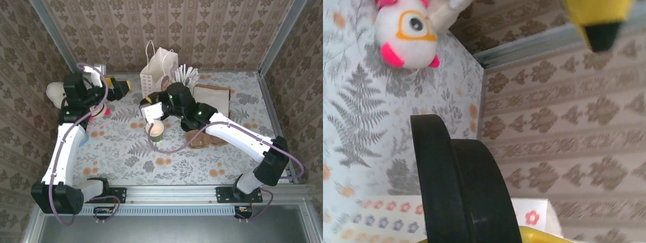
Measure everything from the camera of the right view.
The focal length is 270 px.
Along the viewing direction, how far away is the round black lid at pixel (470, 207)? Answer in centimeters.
5.7 centimeters
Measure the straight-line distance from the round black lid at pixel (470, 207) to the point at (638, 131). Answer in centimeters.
57.4 centimeters
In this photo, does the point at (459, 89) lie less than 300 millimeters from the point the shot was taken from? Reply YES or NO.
NO
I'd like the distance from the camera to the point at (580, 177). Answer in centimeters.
55.9 centimeters
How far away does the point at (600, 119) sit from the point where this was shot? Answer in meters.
0.590 meters
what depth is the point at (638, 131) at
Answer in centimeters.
53.9 centimeters
